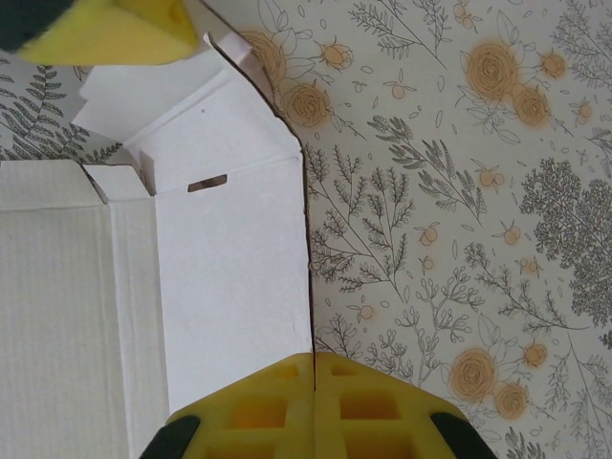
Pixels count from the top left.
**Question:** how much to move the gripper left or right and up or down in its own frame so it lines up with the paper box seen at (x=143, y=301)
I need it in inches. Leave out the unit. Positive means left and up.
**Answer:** [3.6, -2.0]

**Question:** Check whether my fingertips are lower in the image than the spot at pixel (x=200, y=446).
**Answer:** No.

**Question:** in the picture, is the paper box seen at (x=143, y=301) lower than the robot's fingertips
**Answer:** No.

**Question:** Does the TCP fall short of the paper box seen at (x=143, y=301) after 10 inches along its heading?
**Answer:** No.

